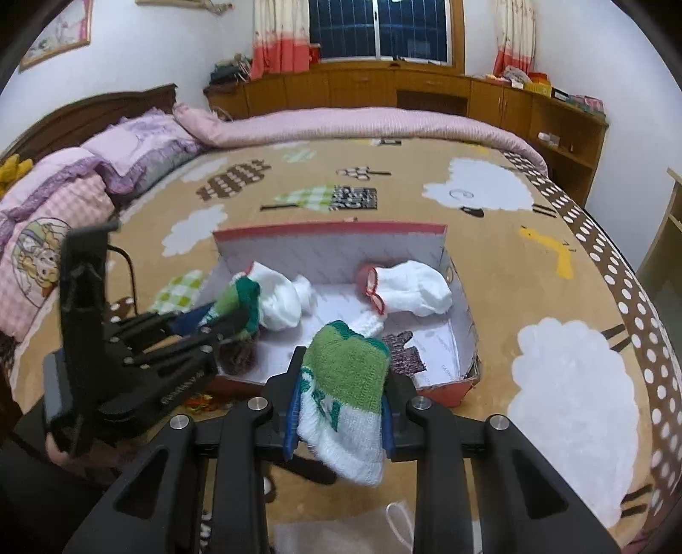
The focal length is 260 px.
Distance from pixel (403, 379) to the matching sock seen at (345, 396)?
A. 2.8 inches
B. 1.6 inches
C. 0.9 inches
C
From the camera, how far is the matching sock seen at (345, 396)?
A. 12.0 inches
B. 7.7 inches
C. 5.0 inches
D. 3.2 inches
D
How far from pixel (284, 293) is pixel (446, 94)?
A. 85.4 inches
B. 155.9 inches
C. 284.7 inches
A
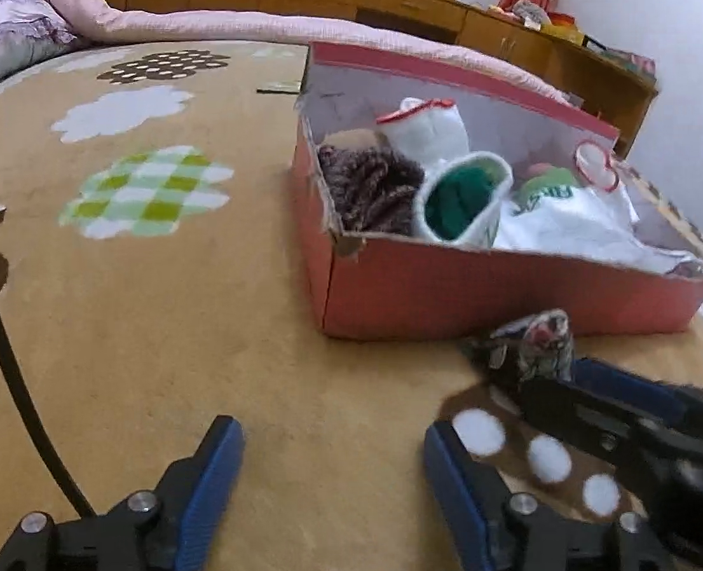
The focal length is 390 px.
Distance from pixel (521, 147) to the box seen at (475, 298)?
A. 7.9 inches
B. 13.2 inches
A
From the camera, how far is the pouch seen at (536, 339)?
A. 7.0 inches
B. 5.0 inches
B
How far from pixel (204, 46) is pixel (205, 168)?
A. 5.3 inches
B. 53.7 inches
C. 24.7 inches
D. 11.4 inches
C
